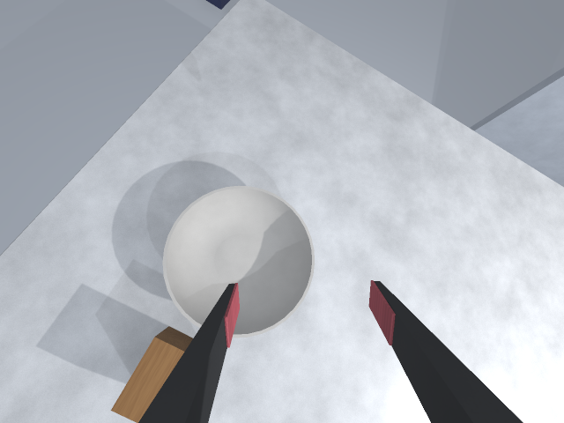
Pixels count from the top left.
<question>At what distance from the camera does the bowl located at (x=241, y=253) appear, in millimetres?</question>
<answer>Estimated at 306 millimetres.</answer>
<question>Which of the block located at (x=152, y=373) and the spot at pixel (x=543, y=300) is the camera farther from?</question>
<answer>the spot at pixel (x=543, y=300)</answer>
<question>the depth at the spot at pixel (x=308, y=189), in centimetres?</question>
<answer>Its depth is about 35.0 centimetres.</answer>
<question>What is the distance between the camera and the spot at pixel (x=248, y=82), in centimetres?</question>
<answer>Its depth is about 37.5 centimetres.</answer>
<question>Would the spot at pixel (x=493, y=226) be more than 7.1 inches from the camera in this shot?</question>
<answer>Yes</answer>
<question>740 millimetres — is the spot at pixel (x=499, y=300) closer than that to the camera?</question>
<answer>Yes</answer>
